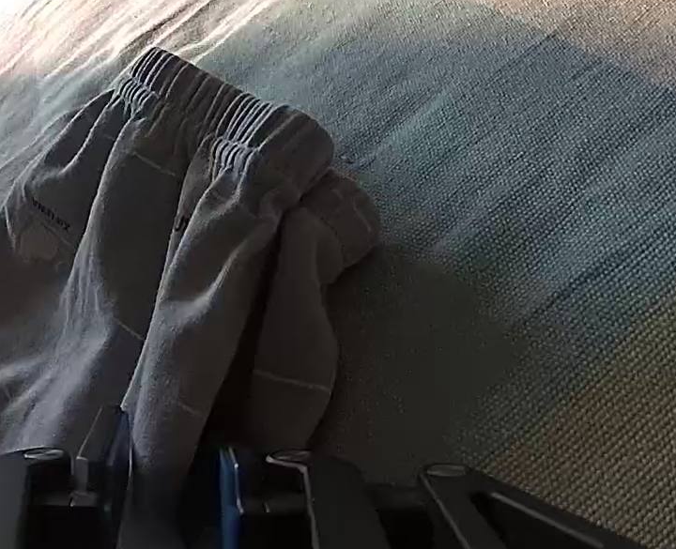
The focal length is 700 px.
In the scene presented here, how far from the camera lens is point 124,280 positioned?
0.190 meters

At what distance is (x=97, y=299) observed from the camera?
0.193m

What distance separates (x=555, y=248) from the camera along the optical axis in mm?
151

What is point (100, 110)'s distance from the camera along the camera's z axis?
0.715 ft

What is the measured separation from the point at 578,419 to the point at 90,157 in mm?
166

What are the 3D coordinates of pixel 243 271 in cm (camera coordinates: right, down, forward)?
(-1.8, -0.1, 13.5)

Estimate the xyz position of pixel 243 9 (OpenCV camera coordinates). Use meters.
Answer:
(-0.042, -0.129, 0.323)

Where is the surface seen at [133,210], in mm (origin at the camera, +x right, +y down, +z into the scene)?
(-57, -18, 191)

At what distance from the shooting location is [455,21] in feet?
0.731

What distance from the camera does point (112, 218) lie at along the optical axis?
7.54 inches

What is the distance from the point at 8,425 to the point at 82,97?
222 millimetres

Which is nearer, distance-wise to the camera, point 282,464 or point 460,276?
point 282,464

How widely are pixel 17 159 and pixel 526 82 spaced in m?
0.275

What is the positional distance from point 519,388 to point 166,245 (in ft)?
0.343

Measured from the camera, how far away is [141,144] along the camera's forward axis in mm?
192

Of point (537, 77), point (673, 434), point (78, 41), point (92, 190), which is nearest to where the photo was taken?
point (673, 434)

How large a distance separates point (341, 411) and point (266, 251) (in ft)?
0.121

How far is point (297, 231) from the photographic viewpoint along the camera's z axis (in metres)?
0.151

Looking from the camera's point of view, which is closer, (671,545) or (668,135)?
(671,545)

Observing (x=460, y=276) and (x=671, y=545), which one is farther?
(x=460, y=276)

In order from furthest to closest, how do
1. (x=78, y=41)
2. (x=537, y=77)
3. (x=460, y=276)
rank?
(x=78, y=41)
(x=537, y=77)
(x=460, y=276)

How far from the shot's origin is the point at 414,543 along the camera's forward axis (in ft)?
0.292
